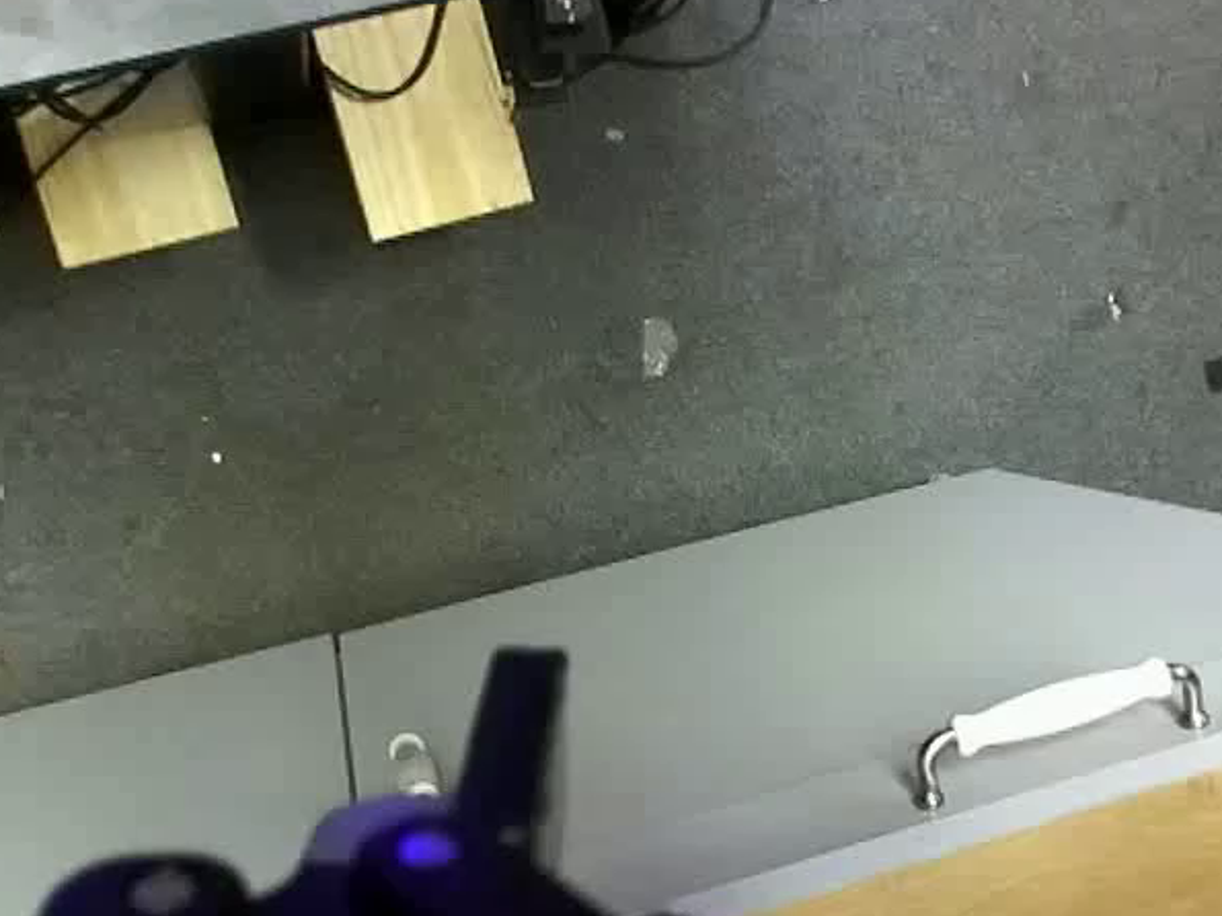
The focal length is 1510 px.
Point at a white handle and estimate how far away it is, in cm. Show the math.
Location: (1054, 711)
Endpoints: (913, 773), (1199, 684)
Size in pixels = sqrt((1199 - 913)^2 + (773 - 684)^2) = 300 px
Physical size ≈ 13.3 cm
Depth = focal length * physical size / size in pixels = 1510 * 13.3 / 300 = 66.9 cm
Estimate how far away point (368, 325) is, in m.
1.419
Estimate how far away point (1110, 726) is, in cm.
63.9
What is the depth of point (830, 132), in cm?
146.9
